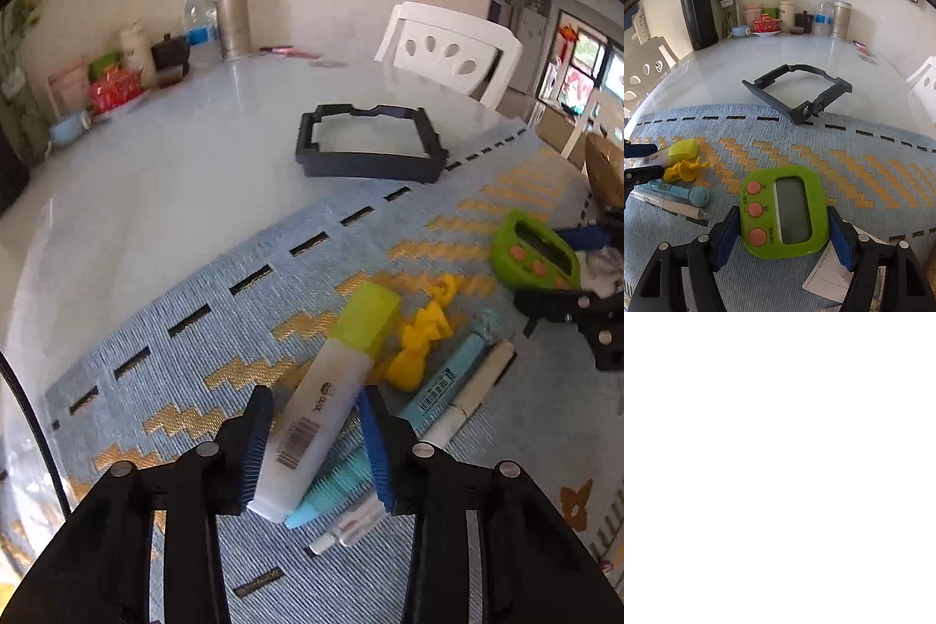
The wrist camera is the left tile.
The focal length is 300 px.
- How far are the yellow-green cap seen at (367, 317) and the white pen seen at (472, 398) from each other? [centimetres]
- about 6.2 cm
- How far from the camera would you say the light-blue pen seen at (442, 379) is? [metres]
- about 0.117 m
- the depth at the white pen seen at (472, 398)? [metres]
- about 0.115 m
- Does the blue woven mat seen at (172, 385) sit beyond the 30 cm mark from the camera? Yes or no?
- no
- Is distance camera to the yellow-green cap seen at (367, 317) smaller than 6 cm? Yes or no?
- no
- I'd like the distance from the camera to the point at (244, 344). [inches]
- about 5.5 in
